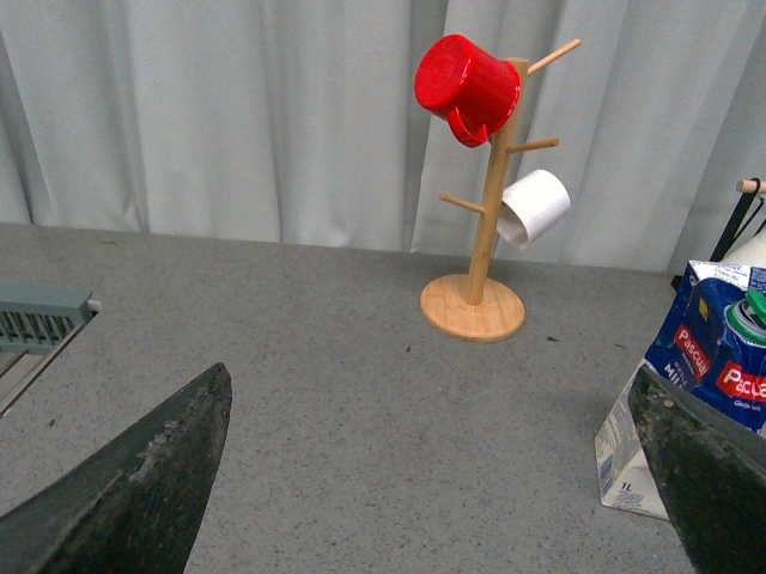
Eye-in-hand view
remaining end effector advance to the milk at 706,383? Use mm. 148 millimeters
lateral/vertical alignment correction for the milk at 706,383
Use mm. 191 millimeters to the right, then 128 millimeters down
